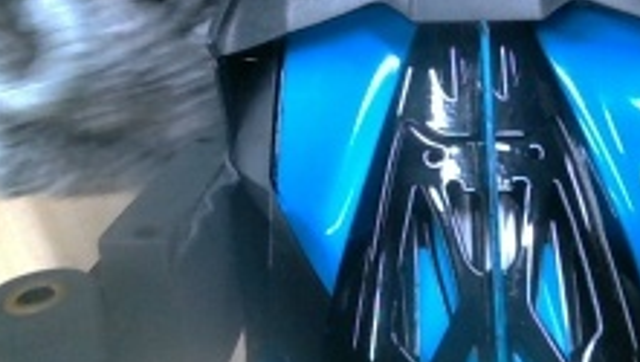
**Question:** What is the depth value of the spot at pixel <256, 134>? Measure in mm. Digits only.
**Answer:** 80

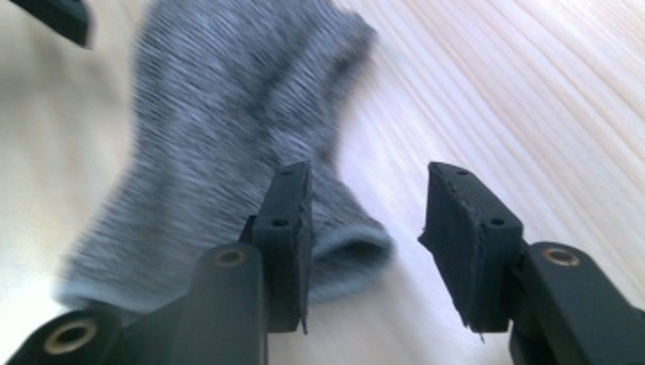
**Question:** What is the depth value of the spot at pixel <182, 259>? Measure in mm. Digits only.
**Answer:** 123

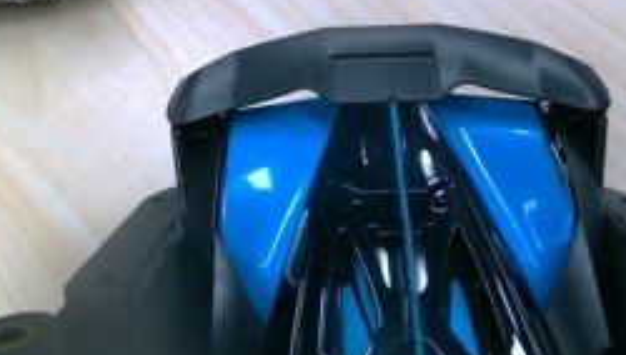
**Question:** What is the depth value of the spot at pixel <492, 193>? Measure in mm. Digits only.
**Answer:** 72

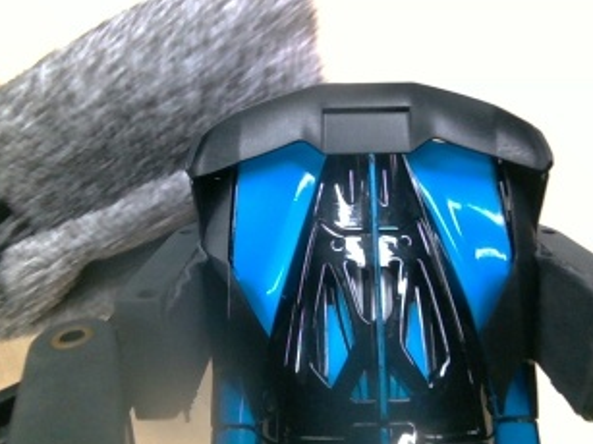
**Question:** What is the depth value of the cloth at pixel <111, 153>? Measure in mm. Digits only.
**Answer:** 105

